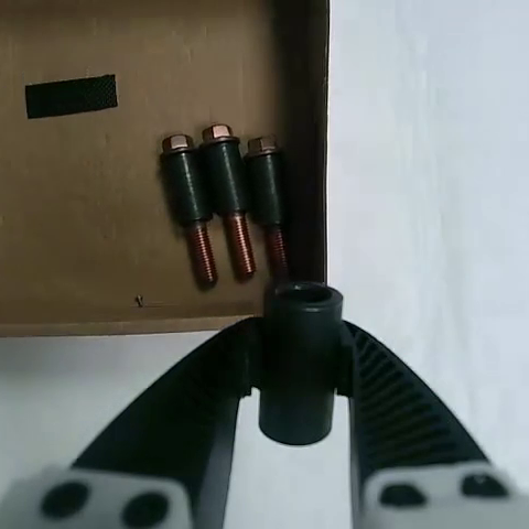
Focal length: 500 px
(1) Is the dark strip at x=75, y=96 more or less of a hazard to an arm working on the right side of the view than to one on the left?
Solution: less
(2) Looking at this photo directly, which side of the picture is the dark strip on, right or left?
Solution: left
